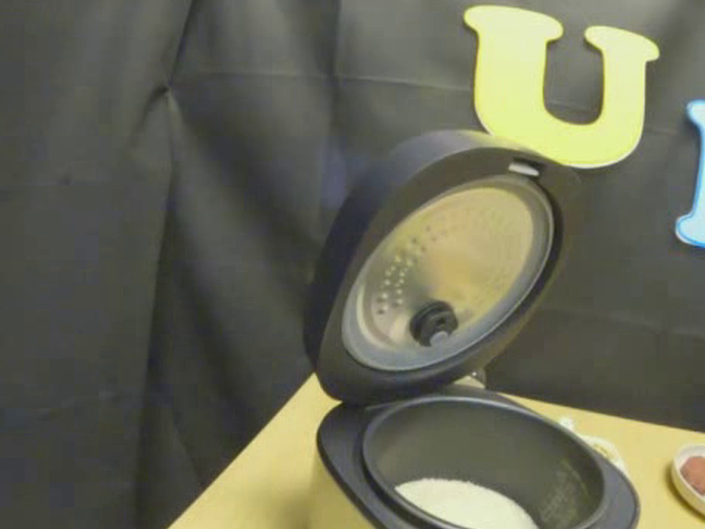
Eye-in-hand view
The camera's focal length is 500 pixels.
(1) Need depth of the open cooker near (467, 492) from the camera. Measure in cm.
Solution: 45.4
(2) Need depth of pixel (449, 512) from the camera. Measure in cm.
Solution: 41.7
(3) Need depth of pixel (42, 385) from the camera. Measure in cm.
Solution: 65.8
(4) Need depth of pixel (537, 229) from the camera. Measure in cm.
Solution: 41.3
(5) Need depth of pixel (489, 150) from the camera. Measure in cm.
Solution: 31.7
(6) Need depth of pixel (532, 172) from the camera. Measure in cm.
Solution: 34.9
